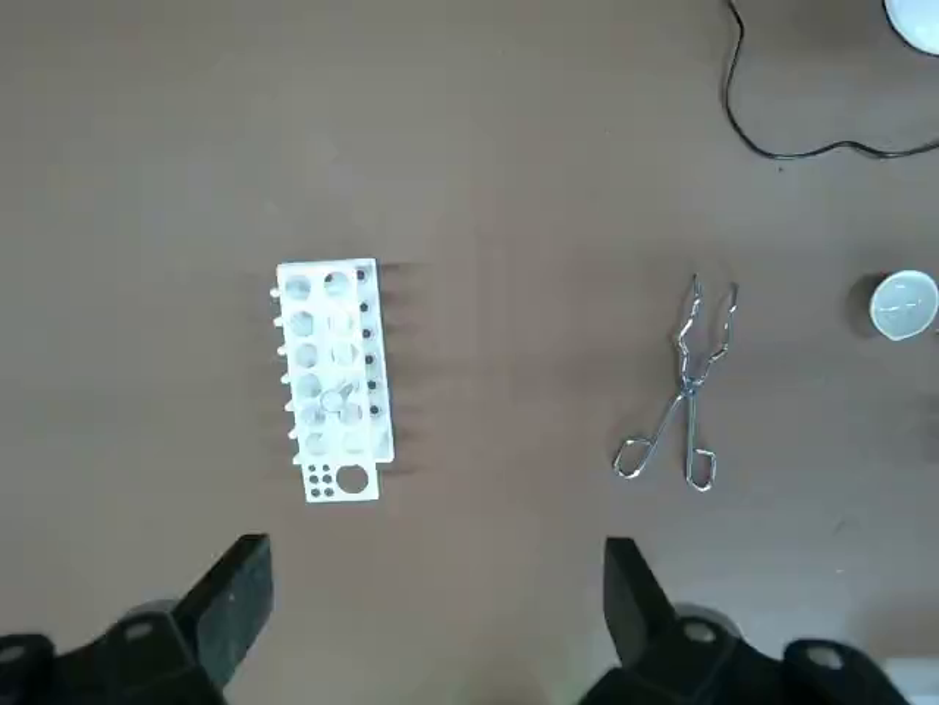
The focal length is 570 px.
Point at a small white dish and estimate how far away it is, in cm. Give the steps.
Location: (904, 301)
Endpoints: (904, 270), (904, 338)
Size in the image = 338 − 270 = 68 px
Actual size ≈ 6.7 cm
Distance = focal length × actual size / size in the image = 570 × 6.7 / 68 = 56.2 cm
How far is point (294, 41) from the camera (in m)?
0.539
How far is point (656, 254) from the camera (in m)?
0.574
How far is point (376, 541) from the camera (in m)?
0.657
